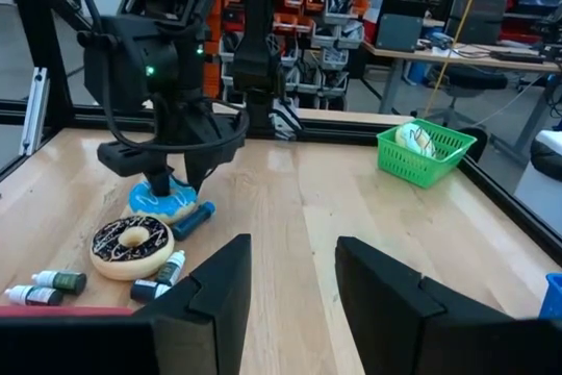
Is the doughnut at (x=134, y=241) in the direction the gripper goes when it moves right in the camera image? No.
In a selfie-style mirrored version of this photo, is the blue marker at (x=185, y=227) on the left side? No.
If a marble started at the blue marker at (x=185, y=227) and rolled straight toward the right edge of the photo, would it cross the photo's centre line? Yes.
